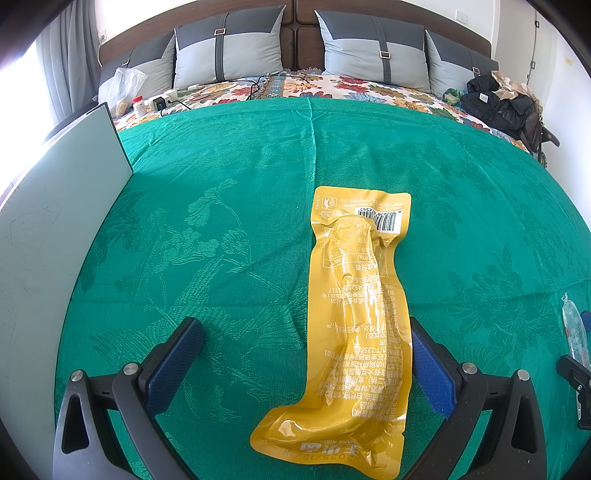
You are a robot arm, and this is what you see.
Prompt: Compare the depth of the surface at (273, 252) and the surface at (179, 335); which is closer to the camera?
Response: surface at (179, 335)

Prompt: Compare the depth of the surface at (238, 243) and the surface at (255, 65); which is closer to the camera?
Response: surface at (238, 243)

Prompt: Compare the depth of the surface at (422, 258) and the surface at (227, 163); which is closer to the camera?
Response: surface at (422, 258)

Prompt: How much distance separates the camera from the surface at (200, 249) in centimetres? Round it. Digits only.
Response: 14

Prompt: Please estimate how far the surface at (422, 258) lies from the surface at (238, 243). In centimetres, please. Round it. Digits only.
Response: 12

